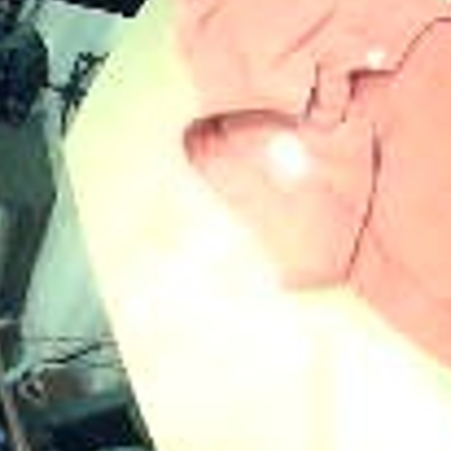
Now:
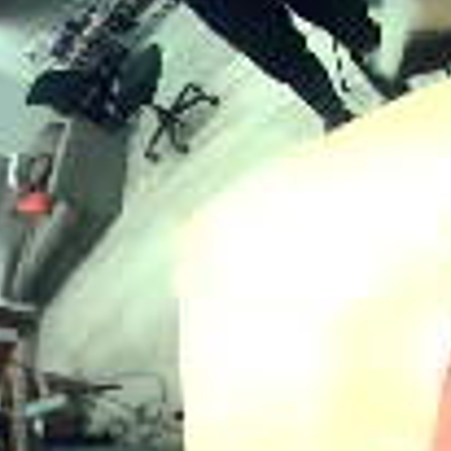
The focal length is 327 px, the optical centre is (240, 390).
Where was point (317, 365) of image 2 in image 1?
[159, 164]
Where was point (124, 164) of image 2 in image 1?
[45, 150]
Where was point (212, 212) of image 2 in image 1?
[79, 118]
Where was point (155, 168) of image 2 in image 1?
[73, 142]
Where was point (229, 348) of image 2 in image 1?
[108, 200]
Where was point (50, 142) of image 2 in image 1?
out of view
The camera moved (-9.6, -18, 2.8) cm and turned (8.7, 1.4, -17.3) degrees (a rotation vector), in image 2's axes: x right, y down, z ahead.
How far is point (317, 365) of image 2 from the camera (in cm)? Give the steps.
Same point in image 1: (159, 164)
Lens distortion: too large to triangulate
Depth by eye ≈ 29.5 cm
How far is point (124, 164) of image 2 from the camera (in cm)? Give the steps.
Same point in image 1: (45, 150)
Lens distortion: too large to triangulate
Depth by eye ≈ 250.4 cm
